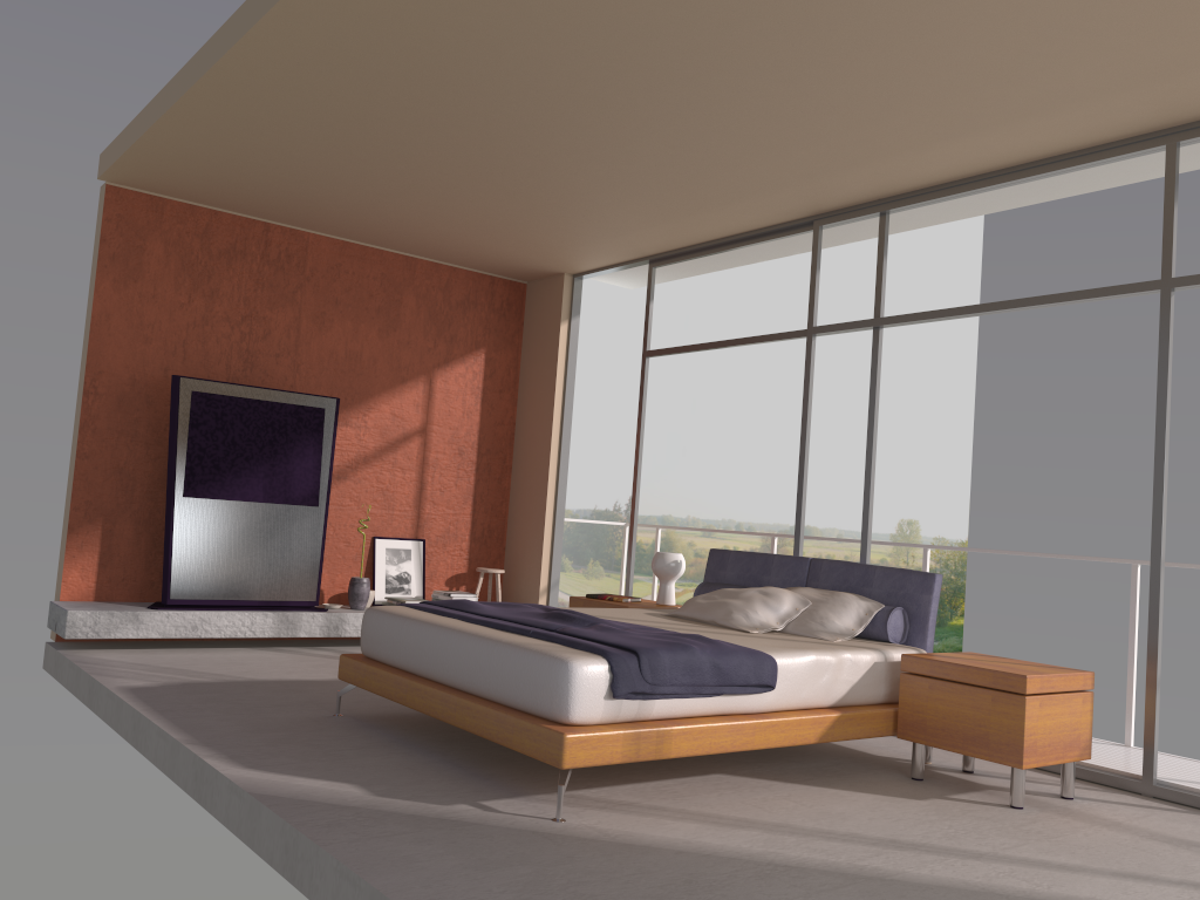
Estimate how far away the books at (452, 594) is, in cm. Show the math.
Endpoints: (432, 594), (477, 595)
True size ≈ 36.4 cm
Size in the image = √((477 − 432)² + (595 − 594)²) = 45 px
Focal length ≈ 1040 px
Distance from the camera = focal length × true size ÷ size in the image = 1040 × 36.4 ÷ 45 = 841.2 cm
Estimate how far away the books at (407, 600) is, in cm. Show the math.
Endpoints: (384, 598), (422, 601)
True size ≈ 30.3 cm
Size in the image = √((422 − 384)² + (601 − 598)²) = 38 px
Distance from the camera = focal length × true size ÷ size in the image = 1040 × 30.3 ÷ 38 = 829.3 cm
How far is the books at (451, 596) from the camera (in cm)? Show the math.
Endpoints: (432, 595), (477, 596)
True size ≈ 36.9 cm
Size in the image = √((477 − 432)² + (596 − 595)²) = 45 px
Distance from the camera = focal length × true size ÷ size in the image = 1040 × 36.9 ÷ 45 = 852.8 cm
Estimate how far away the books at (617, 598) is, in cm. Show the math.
Endpoints: (586, 594), (641, 601)
True size ≈ 37.1 cm
Size in the image = √((641 − 586)² + (601 − 594)²) = 55 px
Distance from the camera = focal length × true size ÷ size in the image = 1040 × 37.1 ÷ 55 = 701.5 cm
